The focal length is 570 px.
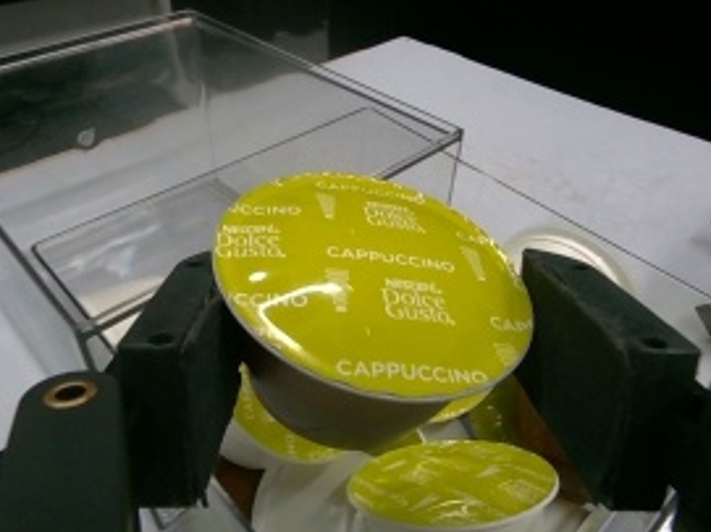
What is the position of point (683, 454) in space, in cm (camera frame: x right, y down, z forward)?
(4.0, 2.3, 7.1)

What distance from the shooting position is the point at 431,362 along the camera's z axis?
0.08 m

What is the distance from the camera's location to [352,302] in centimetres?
8.2

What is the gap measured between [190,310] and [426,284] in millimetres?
35

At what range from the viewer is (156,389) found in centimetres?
6.8

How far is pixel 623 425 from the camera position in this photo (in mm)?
73

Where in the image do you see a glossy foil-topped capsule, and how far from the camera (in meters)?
(371, 289), 0.084 meters

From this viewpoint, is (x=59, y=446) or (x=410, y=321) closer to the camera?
(x=59, y=446)

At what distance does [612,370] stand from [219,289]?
54 mm

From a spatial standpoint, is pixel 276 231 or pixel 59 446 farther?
pixel 276 231

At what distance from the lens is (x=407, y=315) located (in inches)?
3.27

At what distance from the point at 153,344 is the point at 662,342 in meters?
0.06

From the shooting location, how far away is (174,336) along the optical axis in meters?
0.07

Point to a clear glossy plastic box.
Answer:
(161, 142)

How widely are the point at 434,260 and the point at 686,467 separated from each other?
0.04 metres

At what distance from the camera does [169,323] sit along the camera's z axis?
0.07m

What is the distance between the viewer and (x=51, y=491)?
0.165 ft

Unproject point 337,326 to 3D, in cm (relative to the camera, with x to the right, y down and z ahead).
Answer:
(-0.3, 0.8, 7.9)
